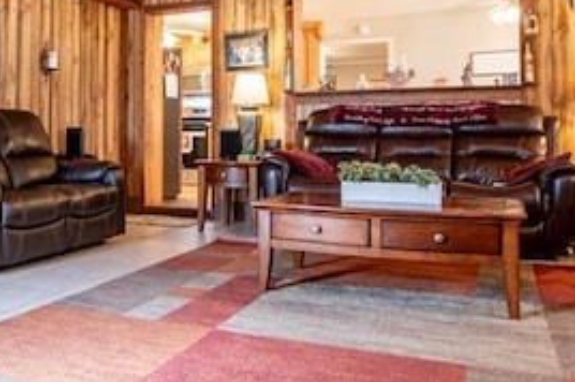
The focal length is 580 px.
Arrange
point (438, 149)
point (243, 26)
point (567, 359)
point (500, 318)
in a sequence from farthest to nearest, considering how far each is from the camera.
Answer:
1. point (243, 26)
2. point (438, 149)
3. point (500, 318)
4. point (567, 359)

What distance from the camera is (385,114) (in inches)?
199

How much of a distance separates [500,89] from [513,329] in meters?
3.07

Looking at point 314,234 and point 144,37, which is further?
point 144,37

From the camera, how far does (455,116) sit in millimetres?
4890

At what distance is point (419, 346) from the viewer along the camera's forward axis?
241cm

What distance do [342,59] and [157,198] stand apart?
15.4 ft

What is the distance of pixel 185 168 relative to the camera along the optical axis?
960 centimetres

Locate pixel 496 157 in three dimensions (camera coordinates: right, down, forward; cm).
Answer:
(158, -29, 471)

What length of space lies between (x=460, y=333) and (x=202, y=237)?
8.75ft

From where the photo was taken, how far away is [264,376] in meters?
2.03

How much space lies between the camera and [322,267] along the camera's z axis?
12.3ft

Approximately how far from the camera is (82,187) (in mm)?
4140

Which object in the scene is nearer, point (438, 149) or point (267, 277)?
point (267, 277)

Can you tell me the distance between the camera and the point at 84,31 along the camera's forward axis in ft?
18.5

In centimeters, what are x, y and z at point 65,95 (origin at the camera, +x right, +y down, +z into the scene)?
(-221, -95, 546)

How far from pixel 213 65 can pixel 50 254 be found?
2.99 m

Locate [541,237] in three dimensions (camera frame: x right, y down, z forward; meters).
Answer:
(1.53, 0.25, 3.85)

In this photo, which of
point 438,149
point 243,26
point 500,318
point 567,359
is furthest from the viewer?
point 243,26

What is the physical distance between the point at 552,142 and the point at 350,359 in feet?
11.9

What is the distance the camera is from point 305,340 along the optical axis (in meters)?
2.41

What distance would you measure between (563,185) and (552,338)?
152 cm

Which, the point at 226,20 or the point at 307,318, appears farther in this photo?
the point at 226,20
